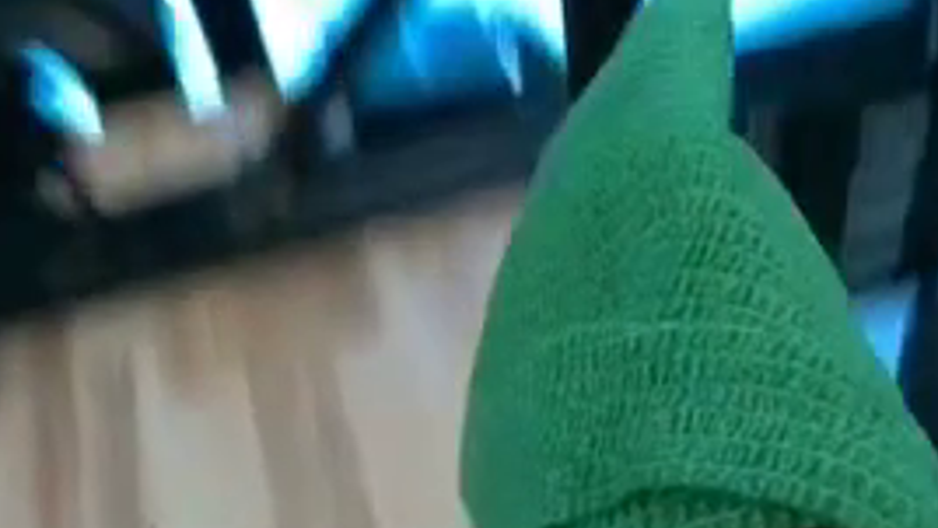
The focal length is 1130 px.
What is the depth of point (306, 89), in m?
0.597
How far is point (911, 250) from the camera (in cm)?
75.0
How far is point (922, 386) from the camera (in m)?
0.654
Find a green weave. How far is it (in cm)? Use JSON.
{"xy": [694, 442], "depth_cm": 9.2}
